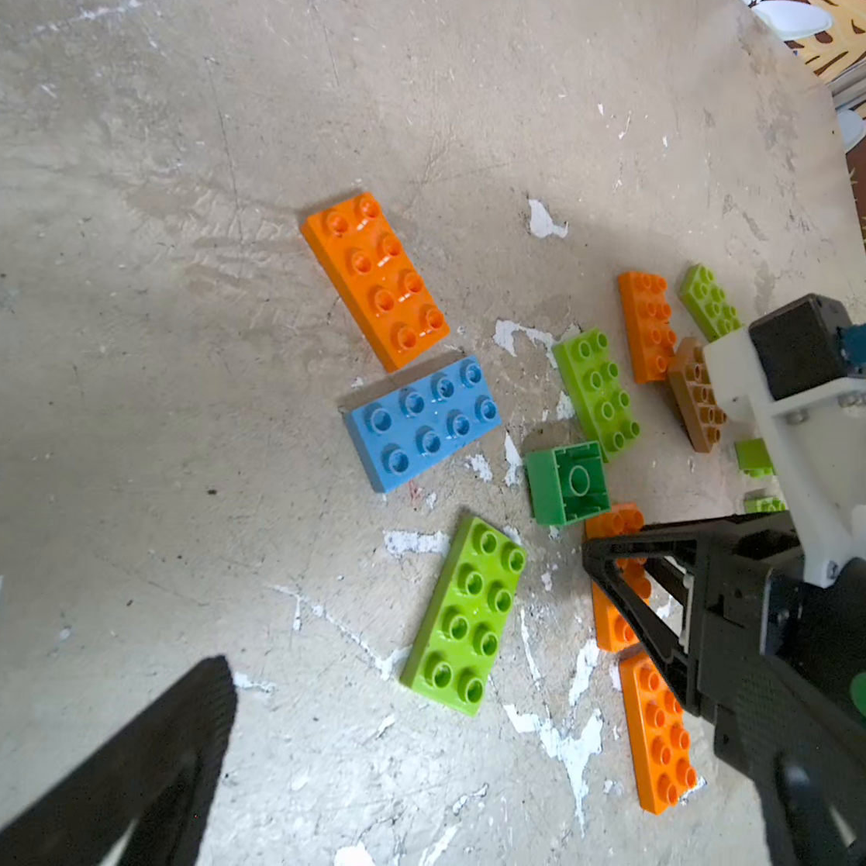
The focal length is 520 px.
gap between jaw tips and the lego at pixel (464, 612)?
Approx. 11 centimeters.

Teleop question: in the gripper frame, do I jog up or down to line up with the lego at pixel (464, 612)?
Down.

